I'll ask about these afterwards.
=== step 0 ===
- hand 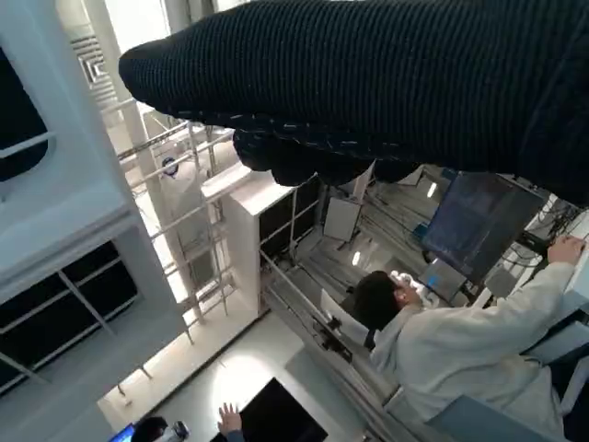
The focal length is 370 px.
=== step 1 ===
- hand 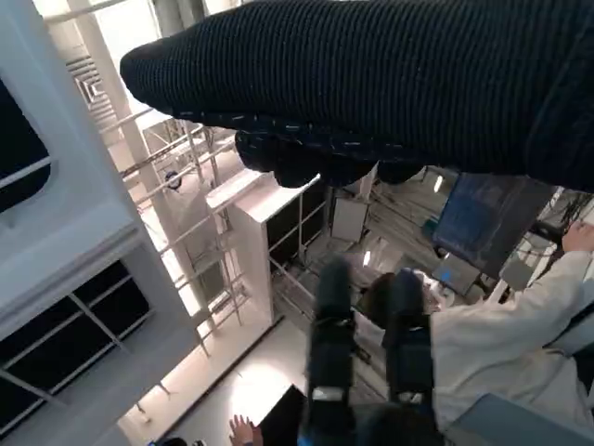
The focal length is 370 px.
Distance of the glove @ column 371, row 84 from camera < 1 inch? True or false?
False.

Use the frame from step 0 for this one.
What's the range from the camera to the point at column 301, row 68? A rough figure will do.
It's roughly 3 inches from the lens.

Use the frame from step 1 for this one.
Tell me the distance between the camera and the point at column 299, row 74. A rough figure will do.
Around 3 inches.

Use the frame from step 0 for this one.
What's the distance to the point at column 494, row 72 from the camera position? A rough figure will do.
Maybe 2 inches.

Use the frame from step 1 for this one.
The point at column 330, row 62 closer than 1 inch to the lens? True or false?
False.

